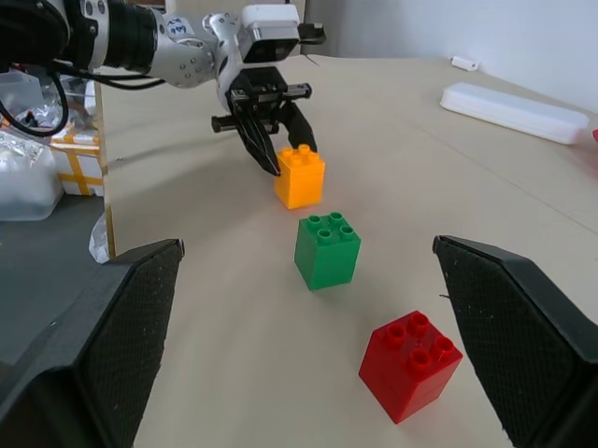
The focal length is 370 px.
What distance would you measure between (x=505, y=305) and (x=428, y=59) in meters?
0.944

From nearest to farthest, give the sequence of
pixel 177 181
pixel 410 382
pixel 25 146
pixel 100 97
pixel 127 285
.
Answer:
1. pixel 127 285
2. pixel 410 382
3. pixel 177 181
4. pixel 100 97
5. pixel 25 146

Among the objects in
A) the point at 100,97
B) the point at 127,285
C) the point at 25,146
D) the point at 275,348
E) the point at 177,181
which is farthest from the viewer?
the point at 25,146

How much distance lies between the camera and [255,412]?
0.573 ft

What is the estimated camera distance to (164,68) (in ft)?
1.105

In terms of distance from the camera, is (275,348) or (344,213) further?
(344,213)

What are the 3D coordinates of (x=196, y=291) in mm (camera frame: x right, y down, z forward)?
(-61, 44, 233)

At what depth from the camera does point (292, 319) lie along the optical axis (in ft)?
0.726

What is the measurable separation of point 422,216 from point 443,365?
0.591 feet

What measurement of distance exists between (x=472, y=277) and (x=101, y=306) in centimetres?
7.7

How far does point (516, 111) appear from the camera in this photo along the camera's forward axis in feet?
1.743

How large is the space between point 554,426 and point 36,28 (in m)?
0.333

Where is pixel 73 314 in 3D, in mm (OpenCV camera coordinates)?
(-37, 15, 61)

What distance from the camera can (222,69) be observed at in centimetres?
34.2

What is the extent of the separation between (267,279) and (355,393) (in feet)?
0.301

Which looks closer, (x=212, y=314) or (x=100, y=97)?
(x=212, y=314)

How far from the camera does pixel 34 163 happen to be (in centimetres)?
124.0

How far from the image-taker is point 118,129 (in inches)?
16.12

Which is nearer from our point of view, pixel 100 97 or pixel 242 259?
pixel 242 259

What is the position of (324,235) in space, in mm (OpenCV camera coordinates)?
(19, 8, 231)

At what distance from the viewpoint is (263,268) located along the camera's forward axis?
0.836 ft

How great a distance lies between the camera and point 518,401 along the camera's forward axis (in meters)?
0.069

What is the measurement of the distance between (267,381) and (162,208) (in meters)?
0.173
